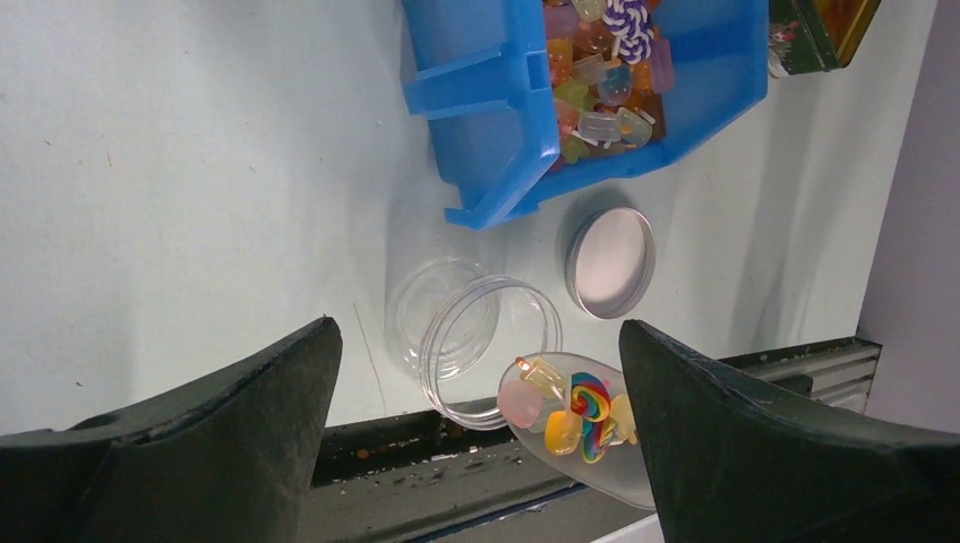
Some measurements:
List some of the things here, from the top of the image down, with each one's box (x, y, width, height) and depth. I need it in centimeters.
1. blue plastic bin: [403, 0, 366, 230]; 19.3 cm
2. colorful candy: [573, 19, 43, 34]; 25.7 cm
3. colorful candy: [547, 38, 26, 48]; 25.6 cm
4. colorful candy: [650, 38, 25, 56]; 27.7 cm
5. colorful candy: [572, 54, 37, 31]; 26.6 cm
6. colorful candy: [597, 63, 36, 43]; 27.5 cm
7. colorful candy: [555, 98, 26, 42]; 26.3 cm
8. colorful candy: [617, 107, 38, 39]; 28.5 cm
9. colorful candy: [577, 112, 45, 29]; 27.1 cm
10. colorful candy: [560, 137, 30, 27]; 27.4 cm
11. clear plastic jar: [385, 259, 178, 172]; 30.8 cm
12. colorful candy: [515, 357, 52, 42]; 24.2 cm
13. rainbow swirl lollipop: [571, 372, 40, 50]; 23.5 cm
14. colorful candy: [497, 380, 46, 49]; 24.0 cm
15. colorful candy: [545, 411, 39, 45]; 23.3 cm
16. rainbow swirl lollipop: [581, 419, 36, 45]; 23.3 cm

